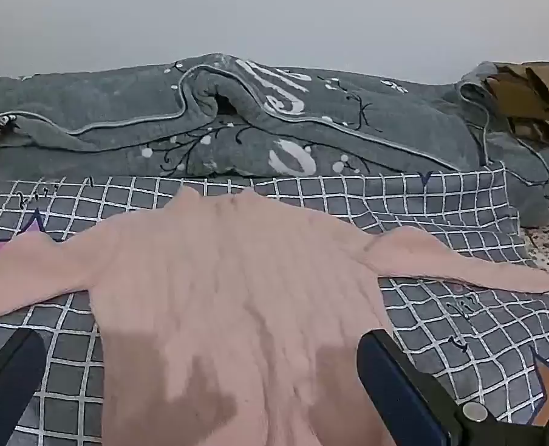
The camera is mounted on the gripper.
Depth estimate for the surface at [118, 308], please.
Estimated at 0.373 m.

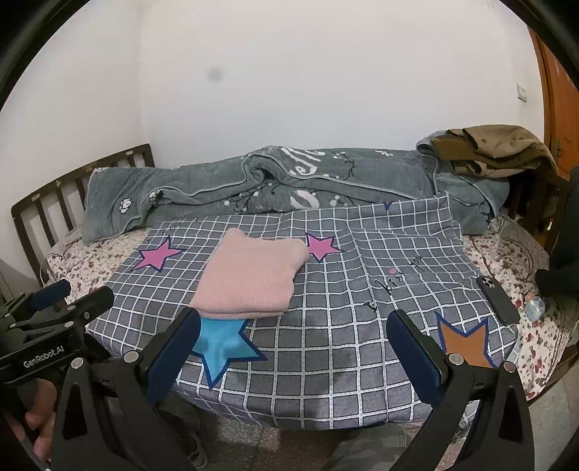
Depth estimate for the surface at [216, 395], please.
Estimated at 0.282 m.

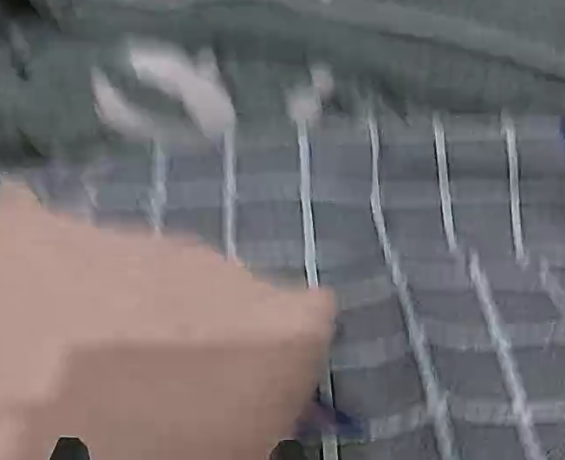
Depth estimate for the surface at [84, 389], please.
Estimated at 0.187 m.

